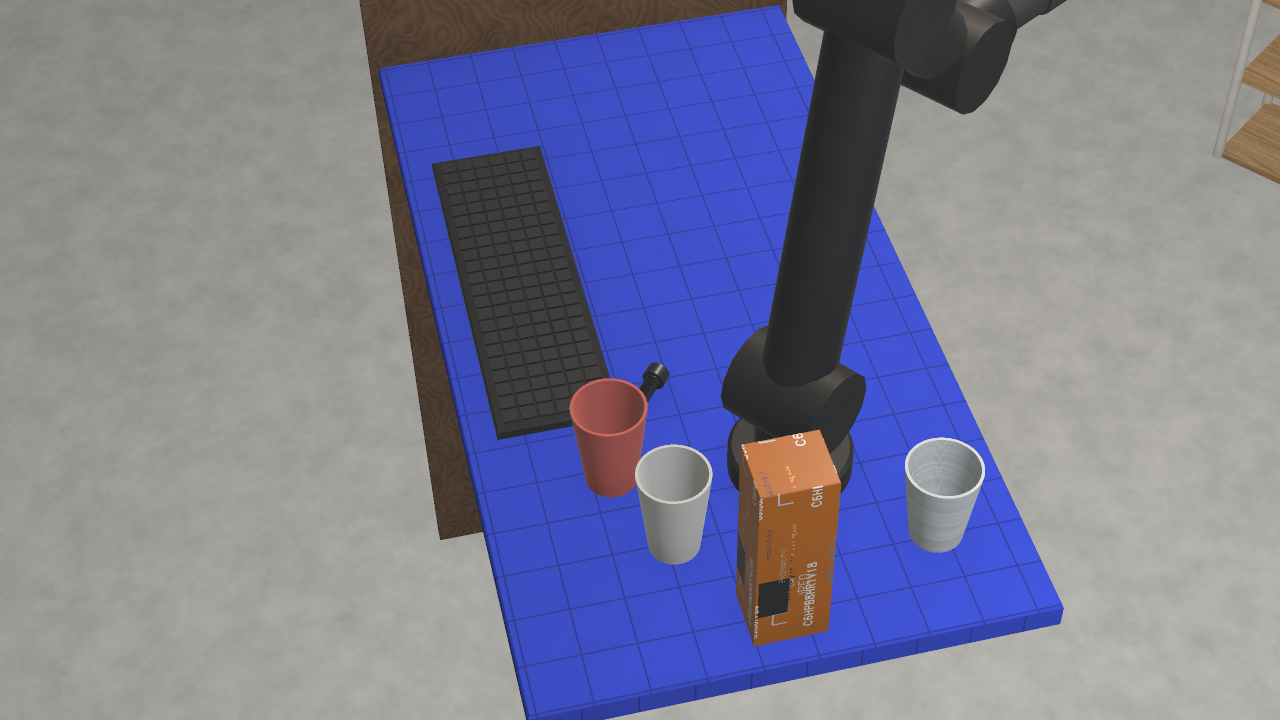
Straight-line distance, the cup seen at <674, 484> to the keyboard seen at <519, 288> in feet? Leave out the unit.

1.2

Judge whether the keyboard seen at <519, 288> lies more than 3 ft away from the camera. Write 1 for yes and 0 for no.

1

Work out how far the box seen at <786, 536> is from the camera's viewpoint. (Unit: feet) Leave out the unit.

5.7

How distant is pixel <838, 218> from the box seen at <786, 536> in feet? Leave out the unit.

0.9

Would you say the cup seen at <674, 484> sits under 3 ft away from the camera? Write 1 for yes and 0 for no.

0

